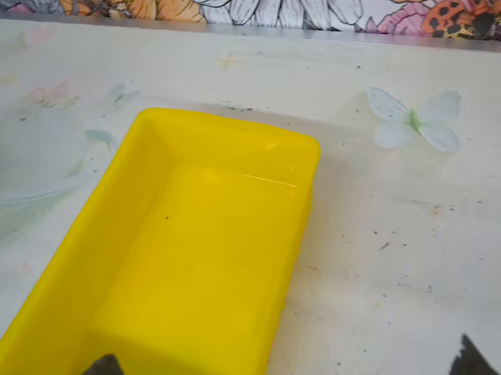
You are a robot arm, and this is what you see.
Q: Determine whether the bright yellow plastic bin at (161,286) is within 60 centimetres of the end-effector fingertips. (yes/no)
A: Yes.
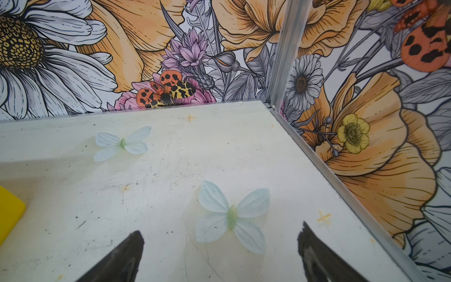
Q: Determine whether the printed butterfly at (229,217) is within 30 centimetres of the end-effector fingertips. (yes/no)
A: Yes.
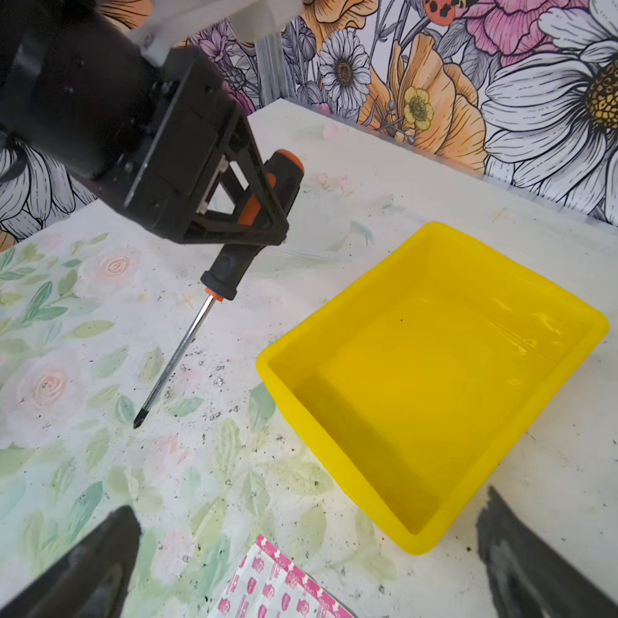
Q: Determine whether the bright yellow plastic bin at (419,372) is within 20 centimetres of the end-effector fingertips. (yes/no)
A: No.
